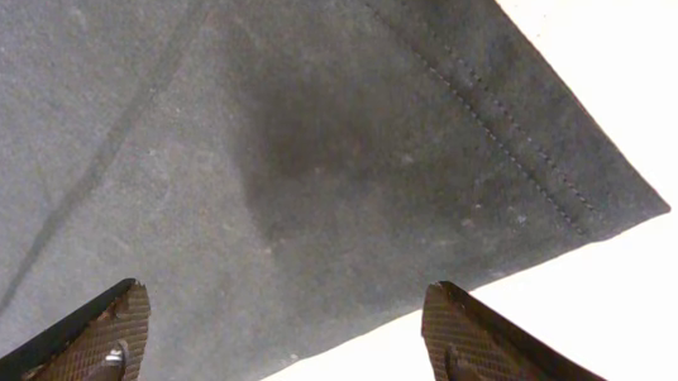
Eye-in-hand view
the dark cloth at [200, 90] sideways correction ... Left 0.029 meters
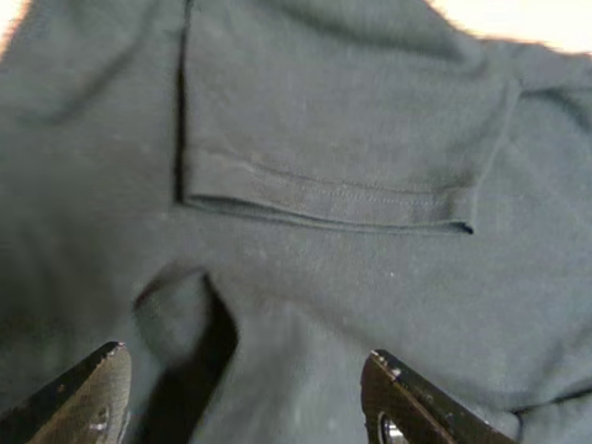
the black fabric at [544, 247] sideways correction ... Right 0.168 meters
